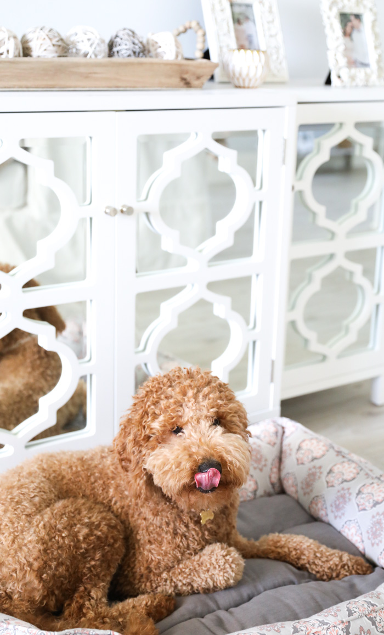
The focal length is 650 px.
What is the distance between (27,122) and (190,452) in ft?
2.21

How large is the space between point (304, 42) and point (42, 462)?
1597 millimetres

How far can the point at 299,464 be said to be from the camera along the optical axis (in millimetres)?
1420

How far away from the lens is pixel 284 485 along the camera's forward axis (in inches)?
57.4

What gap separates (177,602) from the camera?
103 centimetres

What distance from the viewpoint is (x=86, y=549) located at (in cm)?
96

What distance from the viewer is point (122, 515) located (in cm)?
105

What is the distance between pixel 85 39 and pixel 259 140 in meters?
0.43

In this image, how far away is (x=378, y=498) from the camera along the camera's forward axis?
1.25 meters

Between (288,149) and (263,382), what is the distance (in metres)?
0.57

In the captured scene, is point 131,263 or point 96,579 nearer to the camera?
point 96,579

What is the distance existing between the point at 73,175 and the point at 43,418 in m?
0.50

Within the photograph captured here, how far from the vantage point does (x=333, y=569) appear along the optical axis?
1164 millimetres

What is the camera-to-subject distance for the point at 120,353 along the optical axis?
1.40m

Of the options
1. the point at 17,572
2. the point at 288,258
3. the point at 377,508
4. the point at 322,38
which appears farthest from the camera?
the point at 322,38

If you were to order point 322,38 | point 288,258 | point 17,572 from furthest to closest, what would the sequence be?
point 322,38
point 288,258
point 17,572

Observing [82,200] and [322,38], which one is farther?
[322,38]

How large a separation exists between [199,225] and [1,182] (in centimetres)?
74

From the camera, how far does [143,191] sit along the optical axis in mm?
1355

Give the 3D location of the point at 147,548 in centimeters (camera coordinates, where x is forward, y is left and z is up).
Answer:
(103, 7, -36)

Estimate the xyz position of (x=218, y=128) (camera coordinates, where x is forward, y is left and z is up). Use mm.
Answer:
(1393, -56, 402)

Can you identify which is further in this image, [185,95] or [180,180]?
[180,180]

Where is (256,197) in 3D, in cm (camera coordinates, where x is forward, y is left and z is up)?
(150, -15, 28)
